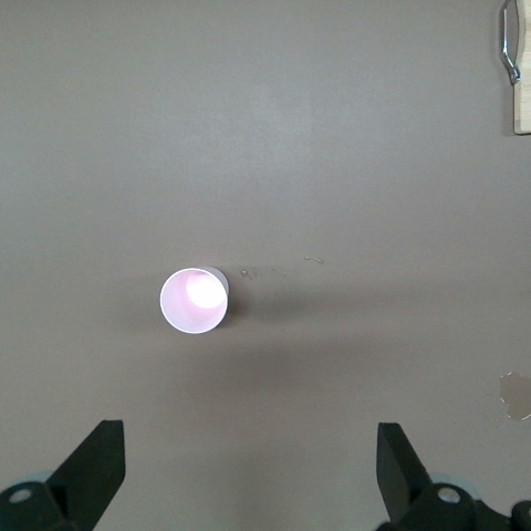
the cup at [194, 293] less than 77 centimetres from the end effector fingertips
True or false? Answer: True.
